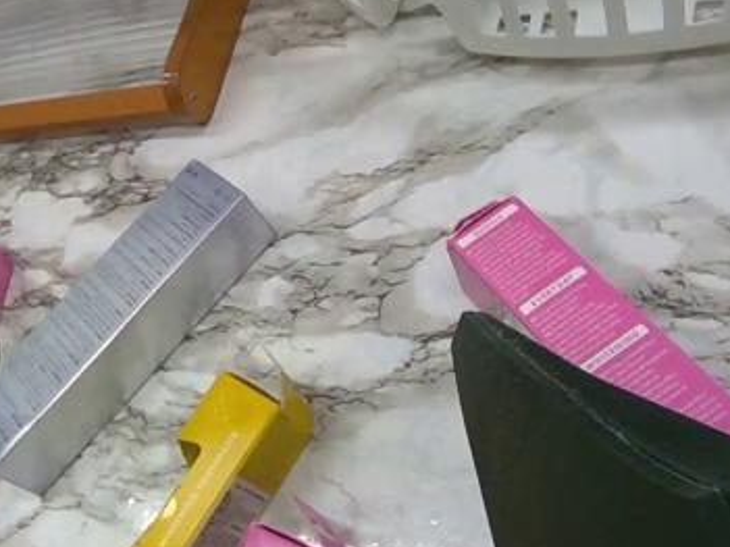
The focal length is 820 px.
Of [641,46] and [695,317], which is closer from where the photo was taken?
[695,317]

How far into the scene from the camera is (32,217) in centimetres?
46.9

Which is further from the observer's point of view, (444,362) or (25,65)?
(25,65)

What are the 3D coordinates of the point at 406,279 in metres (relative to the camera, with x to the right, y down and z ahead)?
(0.017, 0.002, 0.367)

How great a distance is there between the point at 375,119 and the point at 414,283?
10.0cm

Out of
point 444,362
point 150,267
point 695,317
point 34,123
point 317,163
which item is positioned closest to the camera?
point 695,317

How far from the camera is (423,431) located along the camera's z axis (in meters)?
0.331

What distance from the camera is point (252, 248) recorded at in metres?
0.392

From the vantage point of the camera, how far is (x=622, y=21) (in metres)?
0.345

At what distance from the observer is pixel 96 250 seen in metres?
0.438

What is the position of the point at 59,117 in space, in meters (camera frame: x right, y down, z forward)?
(-0.183, -0.093, 0.467)

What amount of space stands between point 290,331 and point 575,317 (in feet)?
0.434

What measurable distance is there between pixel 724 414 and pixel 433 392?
109 mm

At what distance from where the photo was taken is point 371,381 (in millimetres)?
349

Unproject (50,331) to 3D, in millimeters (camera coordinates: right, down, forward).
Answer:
(-147, 27, 368)

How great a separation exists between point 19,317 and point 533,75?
0.297 meters

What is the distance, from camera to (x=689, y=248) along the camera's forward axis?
33.4cm

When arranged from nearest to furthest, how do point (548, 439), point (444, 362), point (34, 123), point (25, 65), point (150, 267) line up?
point (548, 439), point (444, 362), point (150, 267), point (34, 123), point (25, 65)

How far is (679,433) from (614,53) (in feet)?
1.003

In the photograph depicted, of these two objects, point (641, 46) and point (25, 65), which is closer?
point (641, 46)

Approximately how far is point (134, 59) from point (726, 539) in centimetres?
49.7

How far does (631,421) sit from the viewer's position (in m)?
0.098

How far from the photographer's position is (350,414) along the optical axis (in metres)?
0.344
